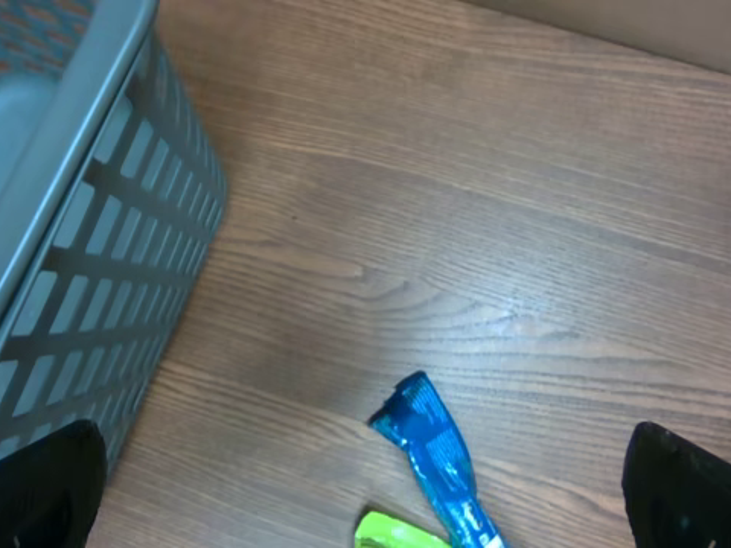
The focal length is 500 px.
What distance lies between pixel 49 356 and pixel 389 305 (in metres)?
0.258

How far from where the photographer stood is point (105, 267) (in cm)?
24.0

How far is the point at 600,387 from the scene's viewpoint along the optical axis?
41.0cm

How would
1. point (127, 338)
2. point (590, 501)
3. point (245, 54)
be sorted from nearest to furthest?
point (127, 338), point (590, 501), point (245, 54)

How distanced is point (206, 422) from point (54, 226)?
0.289 meters

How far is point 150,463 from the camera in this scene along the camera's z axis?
0.405m

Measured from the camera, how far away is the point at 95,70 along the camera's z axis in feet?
0.501

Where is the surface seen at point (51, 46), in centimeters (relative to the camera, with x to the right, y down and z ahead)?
(-24.1, -17.5, 37.2)

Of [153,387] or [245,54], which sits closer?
[153,387]

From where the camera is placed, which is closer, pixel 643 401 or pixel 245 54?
pixel 643 401

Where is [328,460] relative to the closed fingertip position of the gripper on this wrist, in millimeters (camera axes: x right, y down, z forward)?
(-28, 119, 310)

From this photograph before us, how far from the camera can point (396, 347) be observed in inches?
16.31

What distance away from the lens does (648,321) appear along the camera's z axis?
1.365 ft

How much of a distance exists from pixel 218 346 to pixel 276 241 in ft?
0.332

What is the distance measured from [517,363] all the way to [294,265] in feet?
0.668

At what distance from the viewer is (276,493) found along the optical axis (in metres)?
0.402

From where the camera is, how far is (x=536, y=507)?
400 millimetres

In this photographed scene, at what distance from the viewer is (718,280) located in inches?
16.52

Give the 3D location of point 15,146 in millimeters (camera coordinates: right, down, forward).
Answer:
(-299, -109, 414)

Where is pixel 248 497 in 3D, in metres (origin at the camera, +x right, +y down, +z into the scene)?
(-0.096, 0.183, 0.402)

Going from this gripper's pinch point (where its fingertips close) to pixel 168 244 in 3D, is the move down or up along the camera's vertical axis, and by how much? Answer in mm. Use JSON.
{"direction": "up", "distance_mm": 53}

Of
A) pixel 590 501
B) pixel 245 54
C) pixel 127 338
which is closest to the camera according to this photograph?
pixel 127 338

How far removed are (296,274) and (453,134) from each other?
18.3 centimetres

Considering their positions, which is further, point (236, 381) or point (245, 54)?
point (245, 54)

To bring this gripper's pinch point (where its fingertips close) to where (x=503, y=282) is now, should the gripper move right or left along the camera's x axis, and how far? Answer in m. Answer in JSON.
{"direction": "right", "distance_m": 0.119}

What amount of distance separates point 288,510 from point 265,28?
0.420 m

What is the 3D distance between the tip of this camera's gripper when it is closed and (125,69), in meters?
0.138
